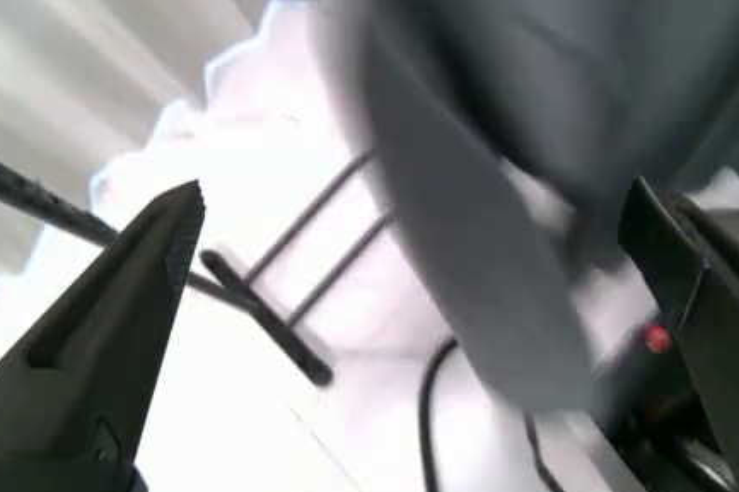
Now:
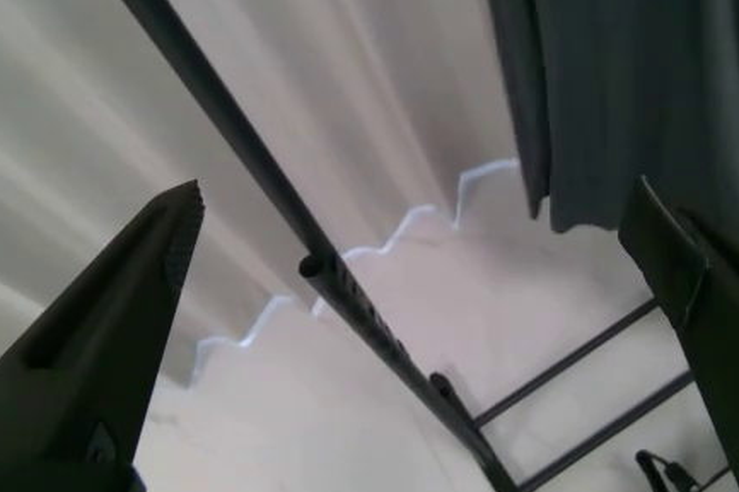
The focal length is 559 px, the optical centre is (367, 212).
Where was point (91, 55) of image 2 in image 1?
out of view
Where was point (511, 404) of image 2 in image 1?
[273, 256]
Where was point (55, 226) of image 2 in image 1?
out of view
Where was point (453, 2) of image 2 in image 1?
out of view
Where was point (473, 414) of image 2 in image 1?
[242, 274]
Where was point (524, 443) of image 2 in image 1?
[287, 283]
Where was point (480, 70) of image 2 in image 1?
out of view
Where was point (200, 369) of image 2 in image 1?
out of view
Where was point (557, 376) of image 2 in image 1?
[308, 223]
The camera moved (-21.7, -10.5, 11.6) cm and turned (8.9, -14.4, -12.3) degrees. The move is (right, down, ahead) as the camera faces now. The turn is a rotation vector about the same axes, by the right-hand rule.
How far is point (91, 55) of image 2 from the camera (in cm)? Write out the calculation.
Match in image 1: out of view, so can't triangulate
Depth by eye ≈ 87.2 cm
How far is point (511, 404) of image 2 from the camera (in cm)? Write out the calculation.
Match in image 1: (273, 256)
Lens distortion: small
With the camera's turn undone = (273, 256) rotated by (-8.9, 14.4, 12.3) degrees = (396, 338)
Shift in x = 396 − 511 = -115 px
Pixels from centre = 396 − 367 = 29 px
Depth = (focal length × move right − pixels from centre × move ahead) ÷ shift = (559 × (-21.7) − 29 × 11.6) ÷ (-115) = (-12130.3 − 336.4) ÷ (-115) = -12466.7 ÷ (-115) = 108.4 cm
